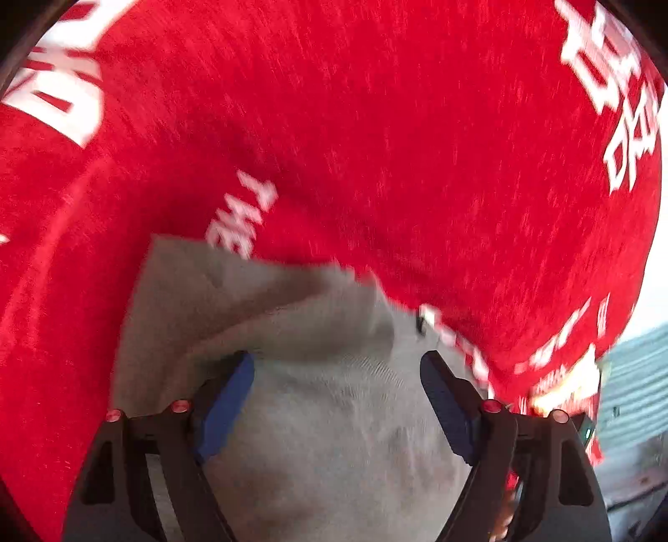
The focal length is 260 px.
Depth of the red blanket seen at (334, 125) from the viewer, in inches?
4.7 inches

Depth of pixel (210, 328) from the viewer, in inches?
4.8 inches

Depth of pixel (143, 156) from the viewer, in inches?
5.7 inches

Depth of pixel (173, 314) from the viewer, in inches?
4.3 inches

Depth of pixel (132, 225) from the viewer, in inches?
5.0 inches

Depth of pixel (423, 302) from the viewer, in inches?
10.5 inches

